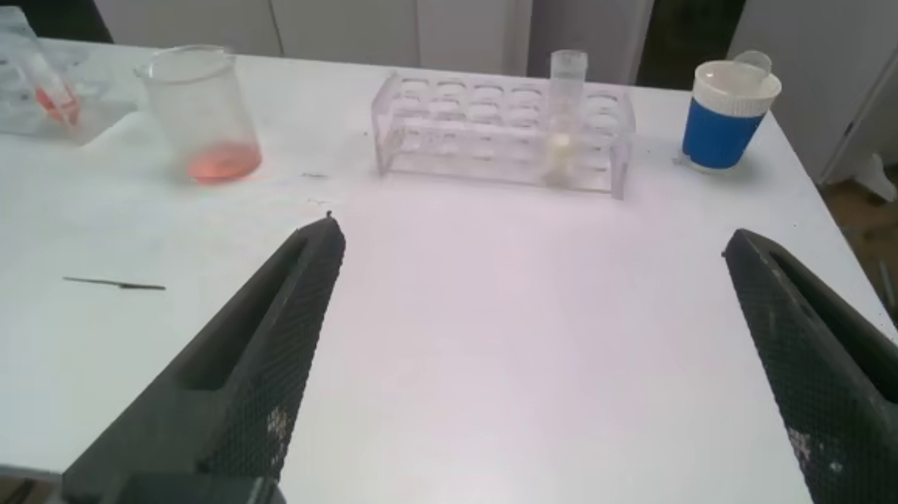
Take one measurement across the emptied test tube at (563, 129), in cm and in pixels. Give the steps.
Real span: about 12.0 cm
Edges: (559, 184), (570, 49)
Apparent span = sqrt((570 - 559)^2 + (184 - 49)^2) = 135 px
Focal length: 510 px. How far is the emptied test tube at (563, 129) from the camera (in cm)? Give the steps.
Distance from the camera = focal length * real span / apparent span = 510 * 12.0 / 135 = 45.3 cm
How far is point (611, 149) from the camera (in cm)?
46.1
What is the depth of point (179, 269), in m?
0.397
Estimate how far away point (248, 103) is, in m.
0.588
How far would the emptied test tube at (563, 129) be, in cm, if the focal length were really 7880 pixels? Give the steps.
Distance from the camera = focal length * real span / apparent span = 7880 * 12.0 / 135 = 700.4 cm
